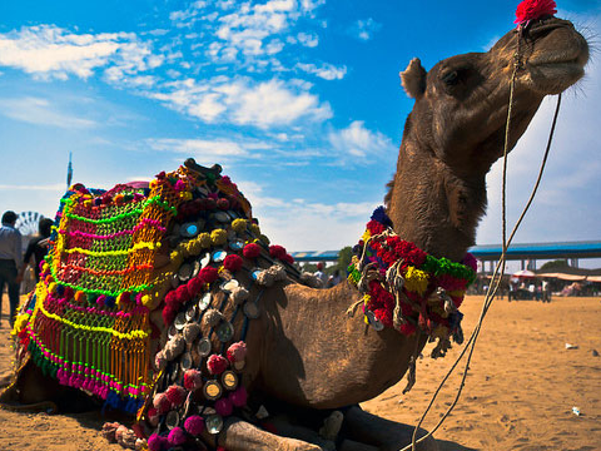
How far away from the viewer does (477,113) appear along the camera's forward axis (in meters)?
2.07

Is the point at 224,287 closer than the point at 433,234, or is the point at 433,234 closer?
the point at 433,234

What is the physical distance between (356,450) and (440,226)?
5.02ft

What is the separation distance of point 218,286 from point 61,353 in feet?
5.53

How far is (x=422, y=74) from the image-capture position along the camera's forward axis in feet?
7.99

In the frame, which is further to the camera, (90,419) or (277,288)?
(90,419)

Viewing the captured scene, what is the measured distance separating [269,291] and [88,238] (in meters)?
1.89

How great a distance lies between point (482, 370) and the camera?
6.83 m

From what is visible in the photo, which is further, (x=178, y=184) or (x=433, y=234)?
(x=178, y=184)

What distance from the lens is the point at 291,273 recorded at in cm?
344

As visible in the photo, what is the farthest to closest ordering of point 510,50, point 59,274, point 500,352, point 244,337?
point 500,352, point 59,274, point 244,337, point 510,50

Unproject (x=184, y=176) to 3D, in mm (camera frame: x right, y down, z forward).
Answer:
(-886, -378, 3602)

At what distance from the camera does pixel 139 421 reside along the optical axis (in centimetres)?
294

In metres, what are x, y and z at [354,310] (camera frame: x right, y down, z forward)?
(0.28, 0.43, 2.42)

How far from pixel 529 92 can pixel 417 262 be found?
0.84 m

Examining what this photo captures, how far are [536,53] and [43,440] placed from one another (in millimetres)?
3867

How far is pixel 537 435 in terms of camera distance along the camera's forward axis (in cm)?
402

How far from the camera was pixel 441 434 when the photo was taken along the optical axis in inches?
157

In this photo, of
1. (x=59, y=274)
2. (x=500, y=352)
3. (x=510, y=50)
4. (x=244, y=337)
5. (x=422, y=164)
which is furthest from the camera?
(x=500, y=352)

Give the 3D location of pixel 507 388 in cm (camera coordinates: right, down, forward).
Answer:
(250, 197, 570)

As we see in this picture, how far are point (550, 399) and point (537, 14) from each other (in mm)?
4698

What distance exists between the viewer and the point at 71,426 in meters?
3.76

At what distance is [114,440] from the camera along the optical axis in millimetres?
3331
